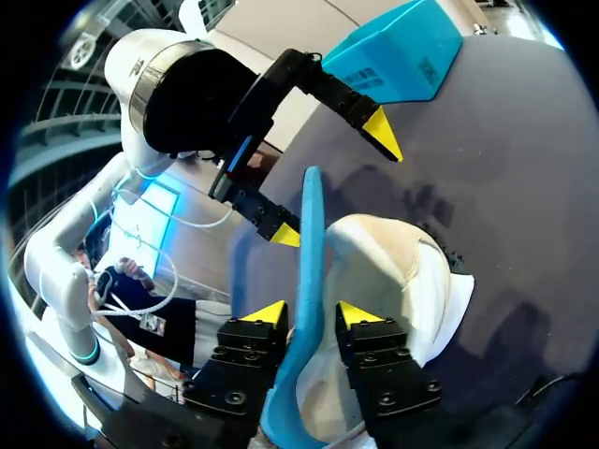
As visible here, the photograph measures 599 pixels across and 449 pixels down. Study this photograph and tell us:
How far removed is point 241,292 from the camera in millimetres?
480

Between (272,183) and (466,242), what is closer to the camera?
(466,242)

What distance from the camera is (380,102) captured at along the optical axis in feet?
1.098

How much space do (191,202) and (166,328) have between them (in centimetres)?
131.8

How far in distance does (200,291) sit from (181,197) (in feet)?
3.299

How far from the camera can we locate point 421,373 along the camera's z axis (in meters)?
0.050

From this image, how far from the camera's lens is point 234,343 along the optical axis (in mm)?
70

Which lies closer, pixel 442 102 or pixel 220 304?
pixel 442 102

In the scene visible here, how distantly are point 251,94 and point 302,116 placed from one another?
157.7 centimetres

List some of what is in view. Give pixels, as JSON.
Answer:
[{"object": "insole", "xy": [307, 253]}]

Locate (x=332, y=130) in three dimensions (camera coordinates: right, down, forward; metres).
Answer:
(0.053, -0.261, 0.466)

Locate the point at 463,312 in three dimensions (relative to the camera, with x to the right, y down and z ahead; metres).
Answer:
(0.123, 0.067, 0.115)

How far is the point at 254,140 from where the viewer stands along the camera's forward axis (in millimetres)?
136

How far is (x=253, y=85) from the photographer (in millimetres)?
101

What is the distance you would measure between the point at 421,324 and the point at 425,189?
0.564 ft

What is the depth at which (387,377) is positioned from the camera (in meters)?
0.052

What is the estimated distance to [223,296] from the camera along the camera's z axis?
189.1cm

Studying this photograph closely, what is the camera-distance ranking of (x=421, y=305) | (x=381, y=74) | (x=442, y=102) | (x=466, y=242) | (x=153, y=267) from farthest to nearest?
1. (x=153, y=267)
2. (x=381, y=74)
3. (x=442, y=102)
4. (x=466, y=242)
5. (x=421, y=305)
